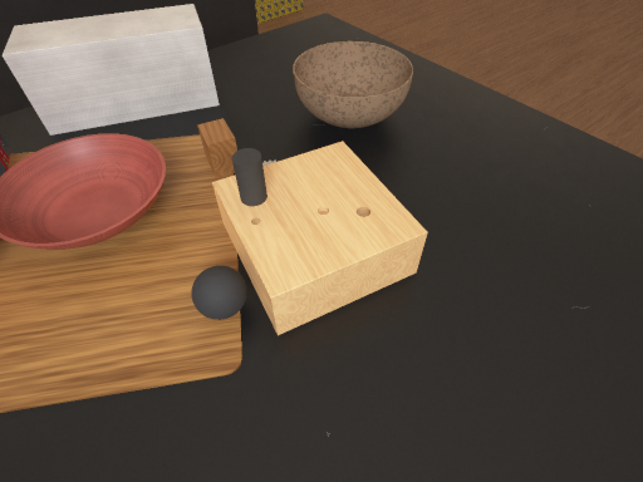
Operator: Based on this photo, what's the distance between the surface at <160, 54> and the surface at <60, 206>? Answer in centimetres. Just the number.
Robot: 20
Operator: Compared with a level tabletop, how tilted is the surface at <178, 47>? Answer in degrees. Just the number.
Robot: 90
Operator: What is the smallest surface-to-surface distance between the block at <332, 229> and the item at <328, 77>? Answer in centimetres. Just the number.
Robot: 6
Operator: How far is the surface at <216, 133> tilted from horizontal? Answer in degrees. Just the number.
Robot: 0
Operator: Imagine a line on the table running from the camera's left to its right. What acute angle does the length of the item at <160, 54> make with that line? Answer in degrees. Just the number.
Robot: 19
